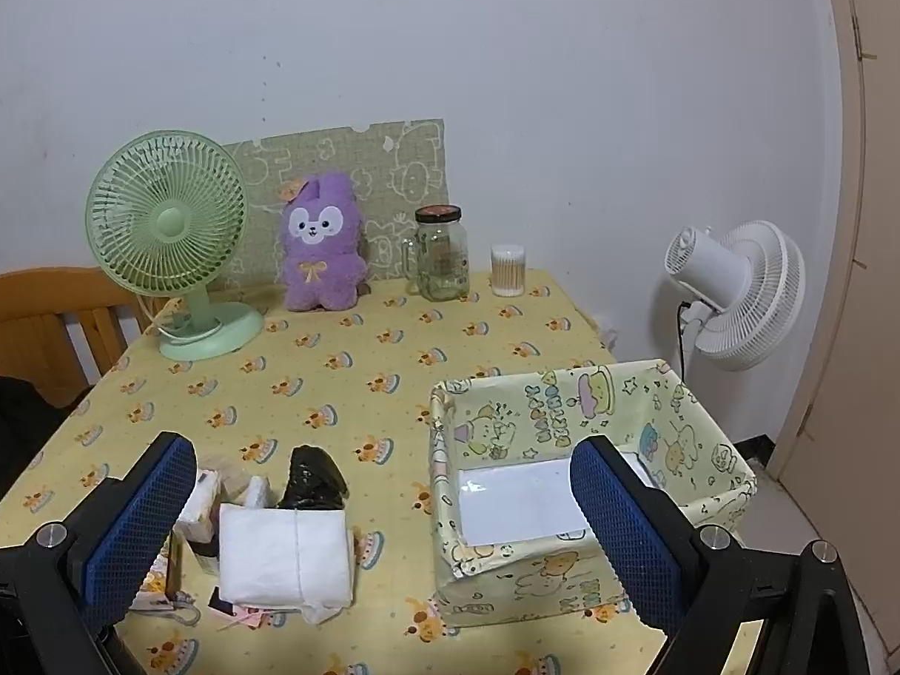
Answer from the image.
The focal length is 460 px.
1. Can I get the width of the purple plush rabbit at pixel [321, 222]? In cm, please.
11.8 centimetres or so.
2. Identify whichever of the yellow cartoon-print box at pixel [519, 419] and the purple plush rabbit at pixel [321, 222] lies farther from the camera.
The purple plush rabbit lies farther out.
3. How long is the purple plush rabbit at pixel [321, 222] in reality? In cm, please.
Roughly 22.3 centimetres at its longest.
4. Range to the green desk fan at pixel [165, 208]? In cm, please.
The camera is 48.8 centimetres from the green desk fan at pixel [165, 208].
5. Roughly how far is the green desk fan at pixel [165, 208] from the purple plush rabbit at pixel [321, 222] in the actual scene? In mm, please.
Straight line: 264 millimetres.
